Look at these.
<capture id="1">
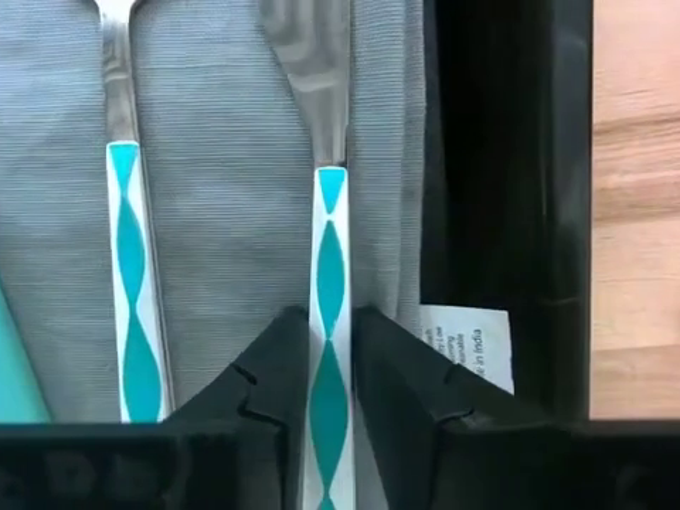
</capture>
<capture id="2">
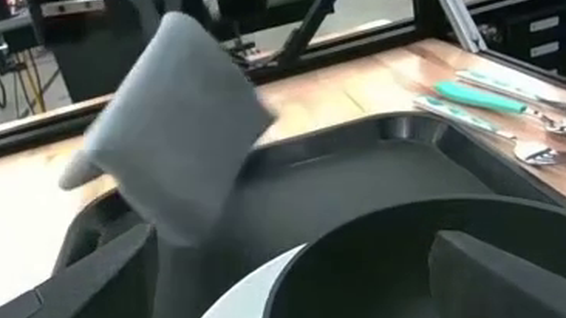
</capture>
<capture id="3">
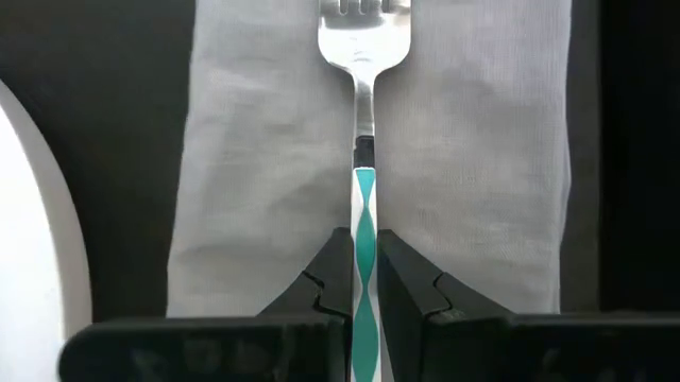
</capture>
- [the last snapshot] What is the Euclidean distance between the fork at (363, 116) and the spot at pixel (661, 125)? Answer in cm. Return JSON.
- {"result_cm": 9.5}
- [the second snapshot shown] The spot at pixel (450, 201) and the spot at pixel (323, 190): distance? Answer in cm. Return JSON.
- {"result_cm": 19.8}
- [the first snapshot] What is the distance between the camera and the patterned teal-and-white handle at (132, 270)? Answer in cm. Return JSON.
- {"result_cm": 10.4}
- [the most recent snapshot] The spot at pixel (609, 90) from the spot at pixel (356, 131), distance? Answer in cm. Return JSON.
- {"result_cm": 8.4}
